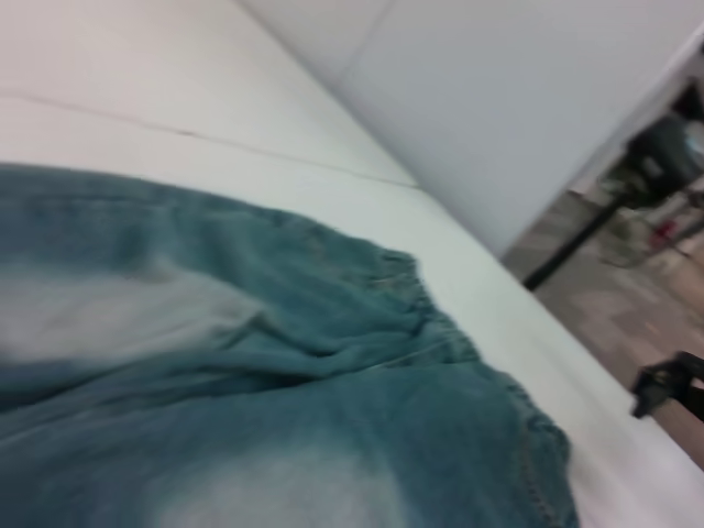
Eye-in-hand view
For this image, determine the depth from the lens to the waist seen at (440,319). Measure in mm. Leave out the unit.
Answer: 542
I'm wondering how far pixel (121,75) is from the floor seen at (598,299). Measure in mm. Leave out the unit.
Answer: 3840
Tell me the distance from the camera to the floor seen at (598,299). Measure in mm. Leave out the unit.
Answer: 4011
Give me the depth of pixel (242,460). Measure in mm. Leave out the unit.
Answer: 304
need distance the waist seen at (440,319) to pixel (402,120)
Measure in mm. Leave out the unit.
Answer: 541
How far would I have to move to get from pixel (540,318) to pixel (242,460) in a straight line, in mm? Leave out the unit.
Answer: 614
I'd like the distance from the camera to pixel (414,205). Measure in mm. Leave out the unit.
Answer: 878
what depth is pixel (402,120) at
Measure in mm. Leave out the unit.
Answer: 1014
